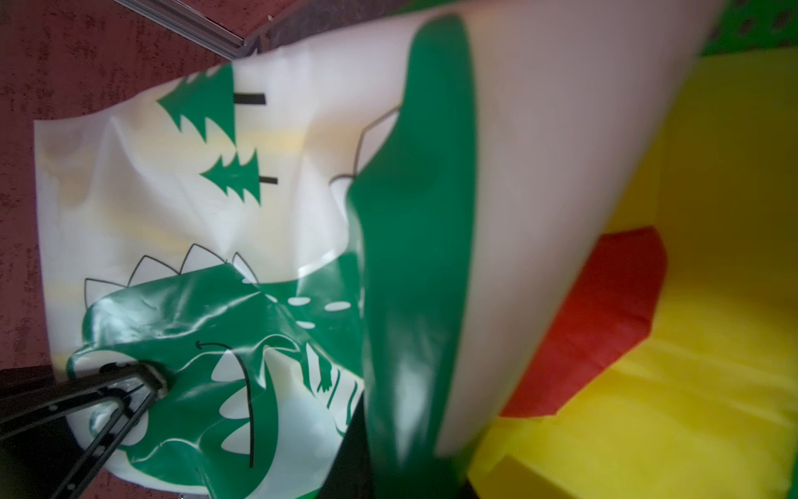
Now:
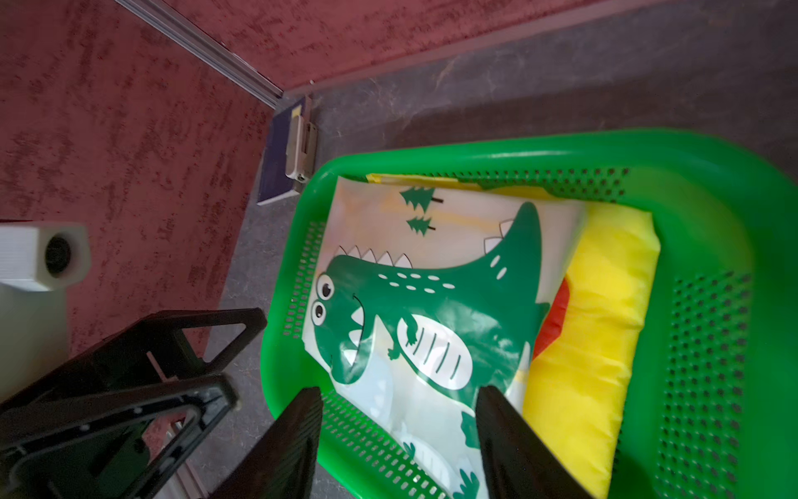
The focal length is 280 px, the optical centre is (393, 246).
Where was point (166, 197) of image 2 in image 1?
hidden
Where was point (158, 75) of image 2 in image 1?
[82, 38]
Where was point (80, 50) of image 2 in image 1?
out of view
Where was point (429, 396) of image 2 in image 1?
hidden
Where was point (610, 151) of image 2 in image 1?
out of view
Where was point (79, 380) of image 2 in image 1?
out of view
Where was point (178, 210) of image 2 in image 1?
hidden
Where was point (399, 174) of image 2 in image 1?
hidden
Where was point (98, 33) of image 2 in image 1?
out of view
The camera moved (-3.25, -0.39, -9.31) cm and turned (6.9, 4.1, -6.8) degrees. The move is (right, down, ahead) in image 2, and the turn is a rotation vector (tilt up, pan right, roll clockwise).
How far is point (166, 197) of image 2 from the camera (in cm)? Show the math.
In image 1: hidden, so can't triangulate
Depth by eye ≈ 55.8 cm
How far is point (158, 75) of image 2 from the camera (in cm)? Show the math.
In image 1: (82, 38)
Lens distortion: small, but non-square pixels can throw off triangulation
Depth by eye ≈ 52.3 cm
